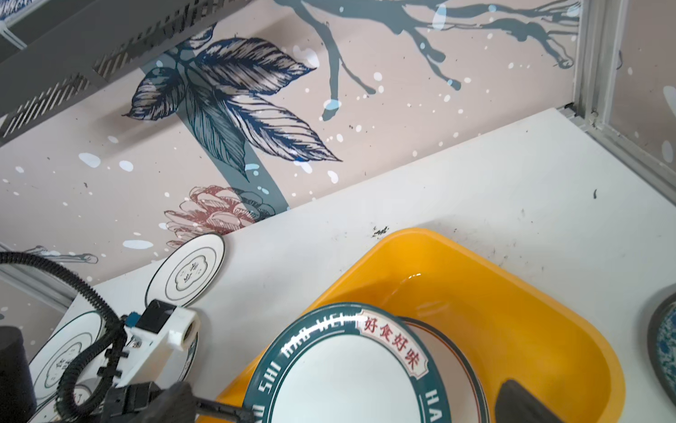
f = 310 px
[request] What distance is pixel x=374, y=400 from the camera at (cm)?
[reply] The camera is 24.7 centimeters from pixel x=374, y=400.
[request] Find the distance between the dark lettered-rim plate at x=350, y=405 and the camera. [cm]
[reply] About 25.4 centimeters from the camera.
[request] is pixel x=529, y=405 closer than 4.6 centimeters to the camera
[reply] no
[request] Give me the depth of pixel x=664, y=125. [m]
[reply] 0.397 meters from the camera.
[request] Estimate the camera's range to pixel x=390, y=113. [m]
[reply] Pixel x=390, y=113 sits about 0.544 meters away.
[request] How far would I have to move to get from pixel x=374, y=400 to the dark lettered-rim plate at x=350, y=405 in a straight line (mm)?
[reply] 22 millimeters
